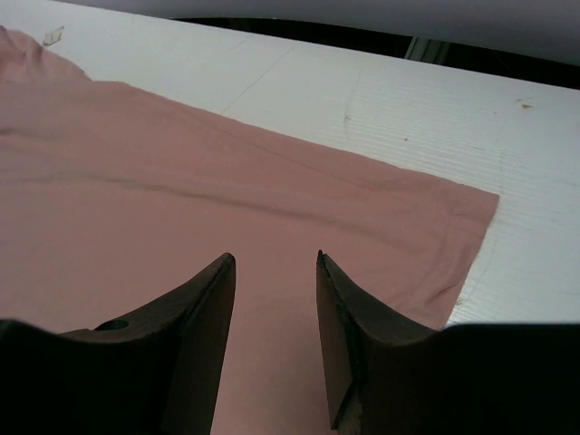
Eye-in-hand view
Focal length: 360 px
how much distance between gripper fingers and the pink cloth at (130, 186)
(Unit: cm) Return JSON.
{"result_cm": 22.9}
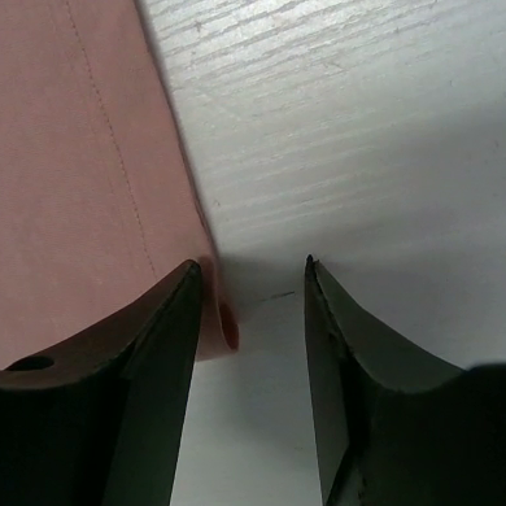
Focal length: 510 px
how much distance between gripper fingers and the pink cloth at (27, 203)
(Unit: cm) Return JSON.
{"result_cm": 7.7}
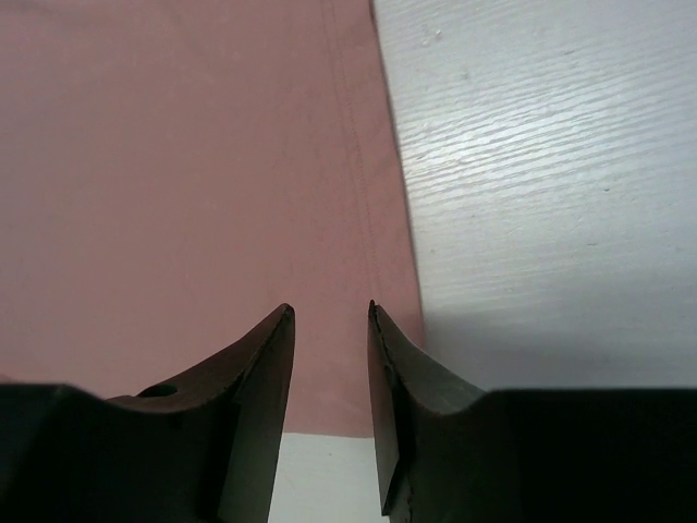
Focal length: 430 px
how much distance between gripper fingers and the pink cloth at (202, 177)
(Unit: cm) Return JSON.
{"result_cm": 15.3}
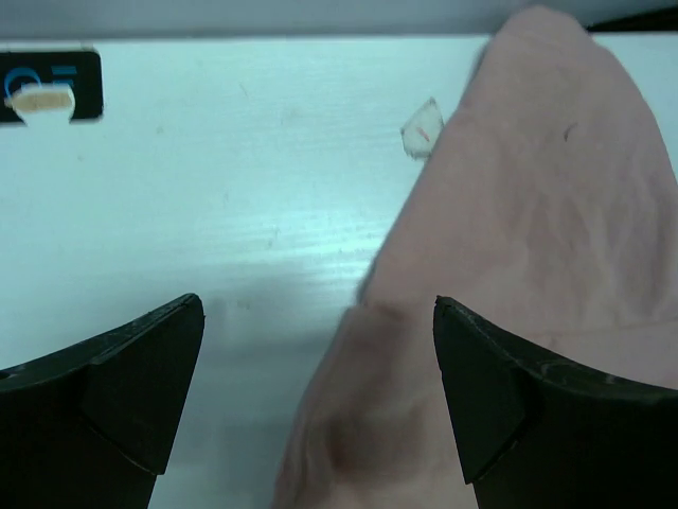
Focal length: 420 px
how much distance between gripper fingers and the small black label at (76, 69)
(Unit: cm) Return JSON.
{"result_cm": 15.9}
